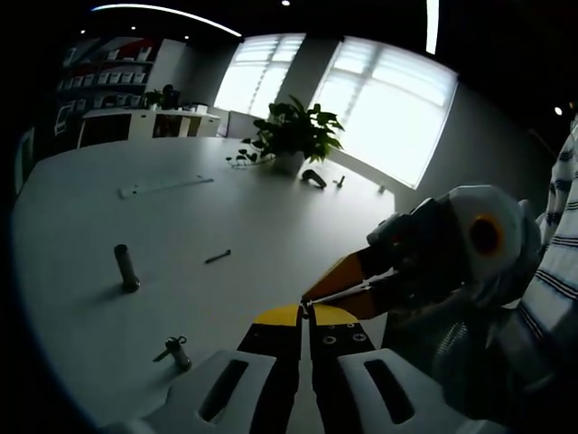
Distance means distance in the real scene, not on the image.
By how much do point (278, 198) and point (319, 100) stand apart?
7.966ft

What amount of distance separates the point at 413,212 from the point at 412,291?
60mm

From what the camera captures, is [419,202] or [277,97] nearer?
[419,202]

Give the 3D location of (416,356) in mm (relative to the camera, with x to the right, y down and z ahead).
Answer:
(177, 209, 202)

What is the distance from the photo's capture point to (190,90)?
3533mm

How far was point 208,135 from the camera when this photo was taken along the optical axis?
266.3cm

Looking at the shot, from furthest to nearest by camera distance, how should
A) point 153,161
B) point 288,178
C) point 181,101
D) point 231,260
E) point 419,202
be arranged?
point 181,101, point 419,202, point 288,178, point 153,161, point 231,260

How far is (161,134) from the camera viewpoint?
2.547 m

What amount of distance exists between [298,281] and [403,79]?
2795 mm

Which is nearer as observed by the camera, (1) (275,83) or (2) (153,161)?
(2) (153,161)

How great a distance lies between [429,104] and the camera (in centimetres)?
170.8

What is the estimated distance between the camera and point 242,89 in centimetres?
294.2

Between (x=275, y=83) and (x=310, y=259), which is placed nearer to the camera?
(x=310, y=259)

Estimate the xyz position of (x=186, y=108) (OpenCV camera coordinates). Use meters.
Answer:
(-2.130, -2.068, 2.602)

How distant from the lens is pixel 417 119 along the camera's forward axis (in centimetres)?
185.7

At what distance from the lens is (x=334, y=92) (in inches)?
87.42

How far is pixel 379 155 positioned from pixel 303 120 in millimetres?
1794

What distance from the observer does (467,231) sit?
0.098m

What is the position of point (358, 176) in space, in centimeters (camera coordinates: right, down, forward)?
(50.9, -40.7, 166.8)

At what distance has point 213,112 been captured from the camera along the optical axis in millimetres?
3338

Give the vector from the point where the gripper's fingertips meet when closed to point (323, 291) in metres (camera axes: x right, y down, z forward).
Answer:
(0.011, -0.011, 0.007)

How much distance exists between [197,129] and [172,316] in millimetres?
3205

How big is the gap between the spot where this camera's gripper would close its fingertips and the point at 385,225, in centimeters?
8.3

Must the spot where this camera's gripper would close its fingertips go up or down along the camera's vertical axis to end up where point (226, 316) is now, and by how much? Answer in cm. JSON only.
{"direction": "down", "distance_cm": 6.3}

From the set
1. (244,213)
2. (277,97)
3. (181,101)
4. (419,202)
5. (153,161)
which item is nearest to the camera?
(244,213)

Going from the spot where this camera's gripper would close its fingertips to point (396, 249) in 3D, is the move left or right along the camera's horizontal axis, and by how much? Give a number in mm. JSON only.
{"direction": "right", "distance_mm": 65}

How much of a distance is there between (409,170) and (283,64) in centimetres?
267.6
